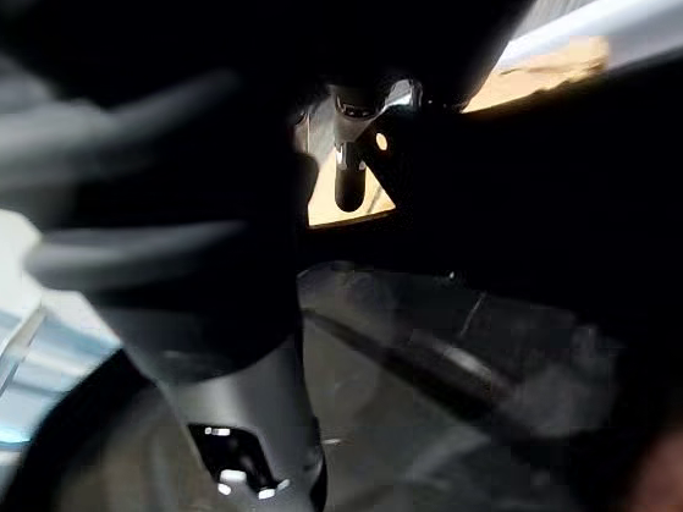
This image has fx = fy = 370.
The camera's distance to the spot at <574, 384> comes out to 112 mm.
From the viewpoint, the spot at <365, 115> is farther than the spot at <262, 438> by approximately 40 mm.
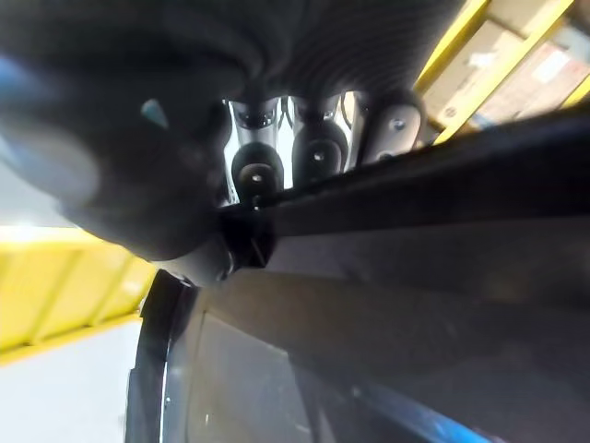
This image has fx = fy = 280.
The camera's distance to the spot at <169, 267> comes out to 77 mm.
